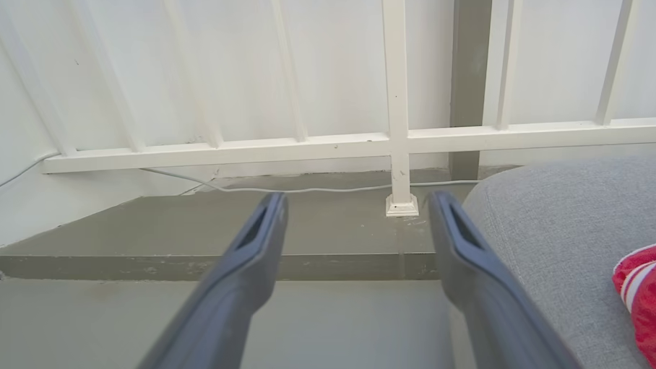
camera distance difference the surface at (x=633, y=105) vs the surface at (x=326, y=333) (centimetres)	10.0
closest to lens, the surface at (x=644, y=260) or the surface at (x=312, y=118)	surface at (x=644, y=260)
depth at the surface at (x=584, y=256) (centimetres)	27.8
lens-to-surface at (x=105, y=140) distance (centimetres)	92.8
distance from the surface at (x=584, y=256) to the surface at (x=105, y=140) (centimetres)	103.2
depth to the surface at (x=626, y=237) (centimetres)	27.6
